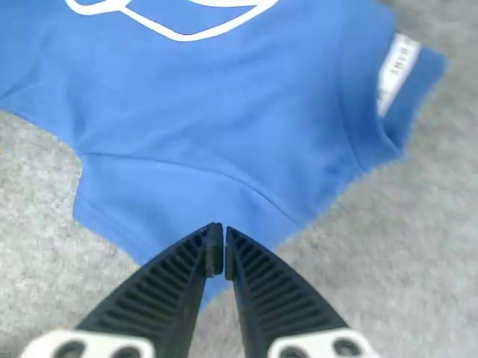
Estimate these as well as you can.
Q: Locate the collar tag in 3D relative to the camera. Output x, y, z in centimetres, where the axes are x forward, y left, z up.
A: (18.8, -8.1, 6.3)
